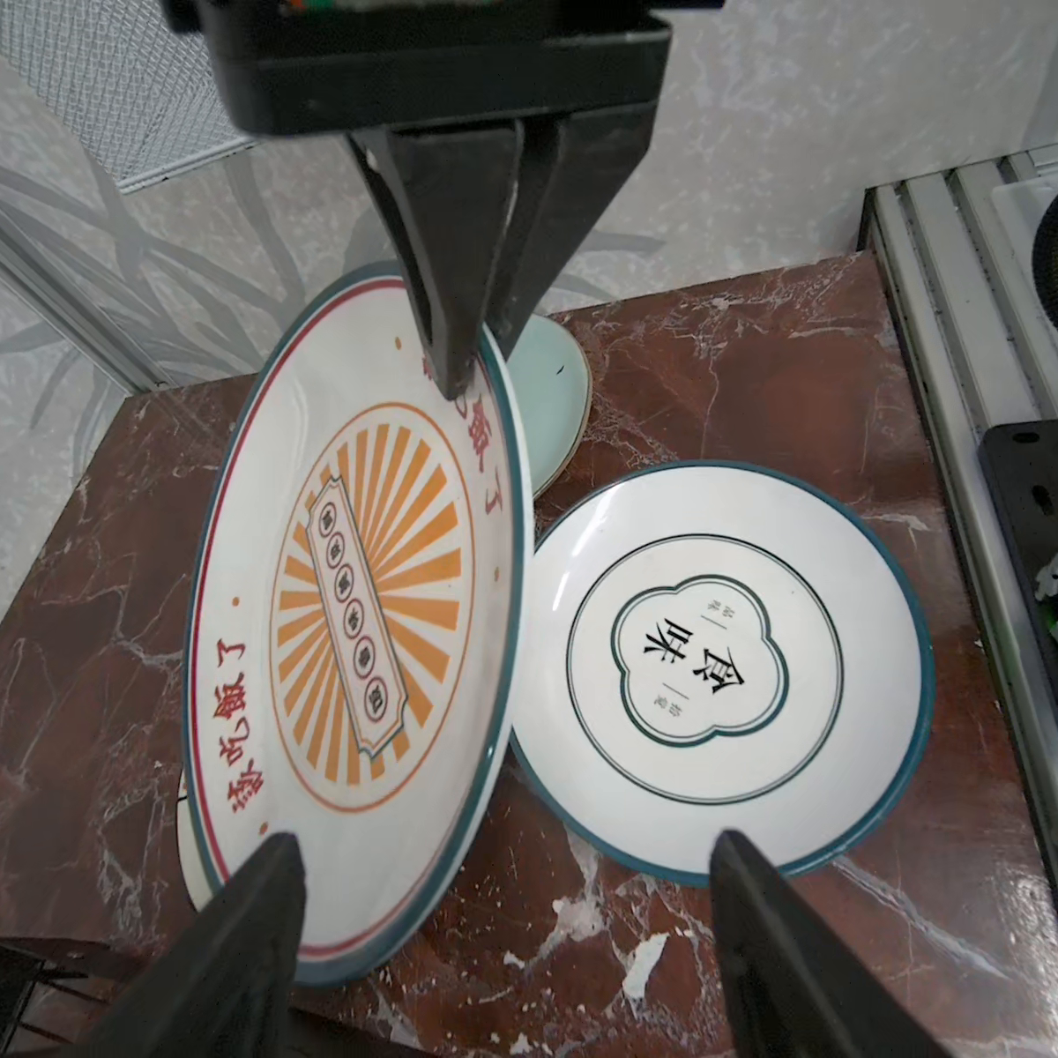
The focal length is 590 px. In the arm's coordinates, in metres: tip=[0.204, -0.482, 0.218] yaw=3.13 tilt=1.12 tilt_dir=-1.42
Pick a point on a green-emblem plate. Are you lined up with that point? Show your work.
Green-emblem plate: pixel (720, 669)
Going straight down, the gripper lands at: (668, 935)
Error right in the picture ≈ 0.044 m
Error up in the picture ≈ 0.105 m
Picture right, in the arm's axes = (cos(yaw), sin(yaw)) = (cos(3.13), sin(3.13)) = (-1.000, 0.012)
Picture up, in the arm's axes = (-sin(yaw), cos(yaw)) = (-0.012, -1.000)
Move = error right · picture right + error up · picture up = 0.044 · (-1.000, 0.012) + 0.105 · (-0.012, -1.000) = (-0.045, -0.104) m
Target = tip + move = (0.204, -0.482) + (-0.045, -0.104) = (0.159, -0.586) m
Length of the move = √((-0.045)² + (-0.104)²) = 0.113 m
Lined up (within 0.02 m)? 0.113 ≥ 0.02, so no
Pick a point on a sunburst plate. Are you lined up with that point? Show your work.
Sunburst plate: pixel (361, 595)
Going straight down, the gripper lands at: (668, 935)
Error right in the picture ≈ -0.065 m
Error up in the picture ≈ 0.082 m
Picture right, in the arm's axes = (cos(yaw), sin(yaw)) = (cos(3.13), sin(3.13)) = (-1.000, 0.012)
Picture up, in the arm's axes = (-sin(yaw), cos(yaw)) = (-0.012, -1.000)
Move = error right · picture right + error up · picture up = -0.065 · (-1.000, 0.012) + 0.082 · (-0.012, -1.000) = (0.064, -0.083) m
Target = tip + move = (0.204, -0.482) + (0.064, -0.083) = (0.268, -0.565) m
Length of the move = √(0.064² + (-0.083)²) = 0.105 m
Lined up (within 0.02 m)? 0.105 ≥ 0.02, so no
